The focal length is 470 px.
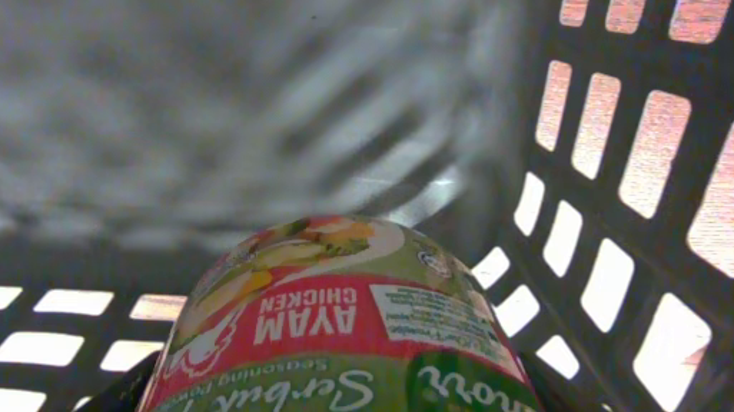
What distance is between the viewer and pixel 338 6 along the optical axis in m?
0.153

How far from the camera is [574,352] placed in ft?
0.395

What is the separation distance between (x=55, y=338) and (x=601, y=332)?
17.0 cm

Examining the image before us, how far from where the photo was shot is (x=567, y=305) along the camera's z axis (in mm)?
128

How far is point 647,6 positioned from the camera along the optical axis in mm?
101

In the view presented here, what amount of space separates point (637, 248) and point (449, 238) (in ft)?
0.285

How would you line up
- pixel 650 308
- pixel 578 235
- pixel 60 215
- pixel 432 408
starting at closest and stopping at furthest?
pixel 432 408 → pixel 650 308 → pixel 578 235 → pixel 60 215

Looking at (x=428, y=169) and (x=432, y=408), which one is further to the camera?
(x=428, y=169)

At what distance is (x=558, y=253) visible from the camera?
0.134 meters

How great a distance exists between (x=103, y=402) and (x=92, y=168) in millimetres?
136

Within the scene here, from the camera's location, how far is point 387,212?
18.5cm

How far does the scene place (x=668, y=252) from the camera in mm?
94

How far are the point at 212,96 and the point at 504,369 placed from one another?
0.453ft

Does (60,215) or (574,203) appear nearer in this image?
(574,203)

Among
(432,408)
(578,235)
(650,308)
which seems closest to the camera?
(432,408)

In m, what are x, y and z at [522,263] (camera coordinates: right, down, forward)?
(0.050, 0.019, 0.153)

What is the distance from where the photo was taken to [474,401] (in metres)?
0.060

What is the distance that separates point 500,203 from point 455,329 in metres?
0.111

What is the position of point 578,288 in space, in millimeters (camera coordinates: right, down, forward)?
(55, 22, 124)

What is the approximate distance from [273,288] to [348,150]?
0.107 meters

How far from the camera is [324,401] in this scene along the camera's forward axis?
0.055m

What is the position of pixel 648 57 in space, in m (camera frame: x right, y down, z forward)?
(0.060, -0.032, 0.101)
